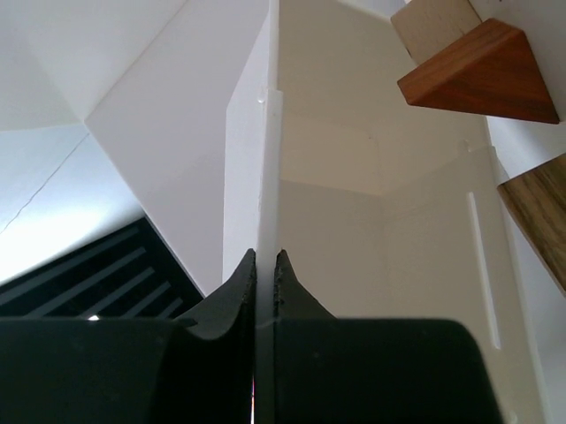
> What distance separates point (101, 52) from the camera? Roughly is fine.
around 50 cm
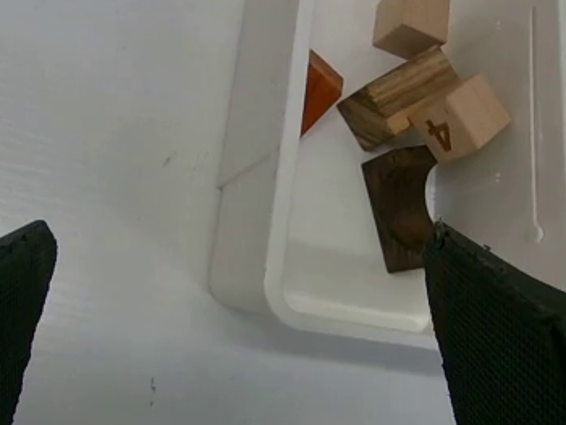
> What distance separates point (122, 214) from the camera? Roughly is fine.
around 29 cm
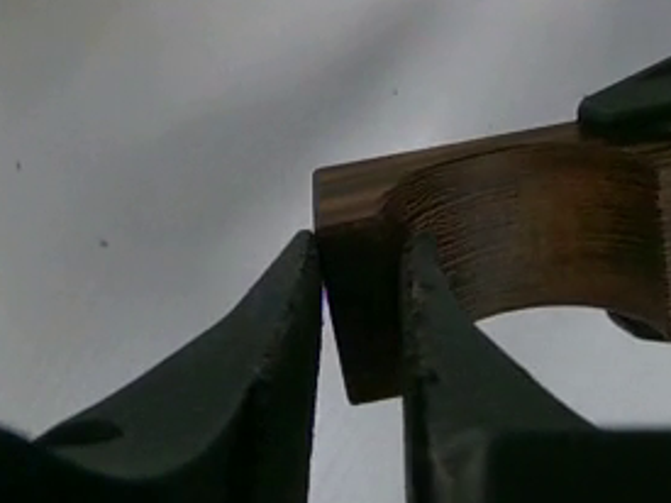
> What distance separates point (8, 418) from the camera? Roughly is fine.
around 26 cm
